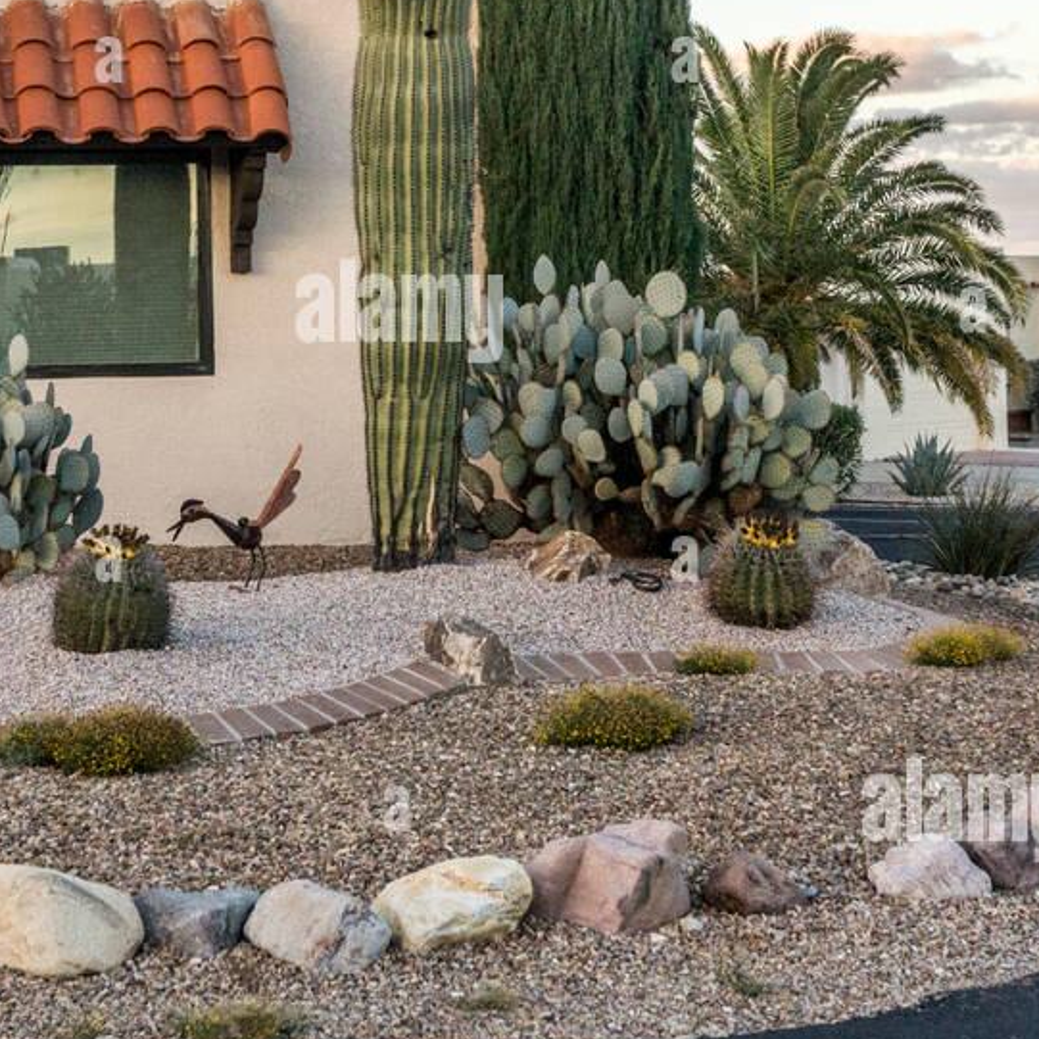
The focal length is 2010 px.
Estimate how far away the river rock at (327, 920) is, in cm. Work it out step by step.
Endpoints: (256, 901), (380, 956)
Actual size: about 36.1 cm
Apparent size = sqrt((380 - 256)^2 + (956 - 901)^2) = 136 px
Depth = focal length * actual size / apparent size = 2010 * 36.1 / 136 = 533.5 cm
